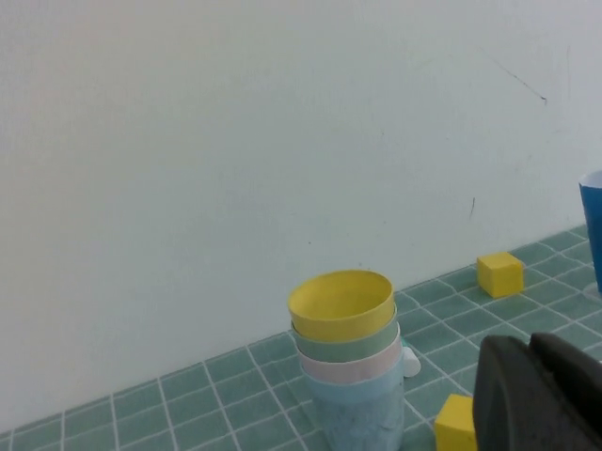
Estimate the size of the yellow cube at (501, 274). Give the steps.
Real span ~ 4.9 cm
Endpoints: (478, 279), (522, 270)
Apparent span = sqrt((522 - 478)**2 + (279 - 270)**2) = 45 px
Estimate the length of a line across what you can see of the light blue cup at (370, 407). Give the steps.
Real span ~ 6.8 cm
Endpoints: (317, 418), (402, 402)
Apparent span = sqrt((402 - 317)**2 + (418 - 402)**2) = 86 px
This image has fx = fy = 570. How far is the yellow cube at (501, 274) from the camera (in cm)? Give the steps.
Distance from the camera = focal length * real span / apparent span = 570 * 4.9 / 45 = 62.1 cm
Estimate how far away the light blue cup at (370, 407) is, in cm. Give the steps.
Distance from the camera = focal length * real span / apparent span = 570 * 6.8 / 86 = 45.1 cm
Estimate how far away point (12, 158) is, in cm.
51.7
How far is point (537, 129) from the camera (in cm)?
70.2
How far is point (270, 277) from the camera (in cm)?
63.6
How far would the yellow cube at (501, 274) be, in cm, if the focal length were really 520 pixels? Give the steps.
Distance from the camera = focal length * real span / apparent span = 520 * 4.9 / 45 = 56.6 cm
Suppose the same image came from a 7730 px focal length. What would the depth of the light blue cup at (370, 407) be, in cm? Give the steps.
Distance from the camera = focal length * real span / apparent span = 7730 * 6.8 / 86 = 611.2 cm
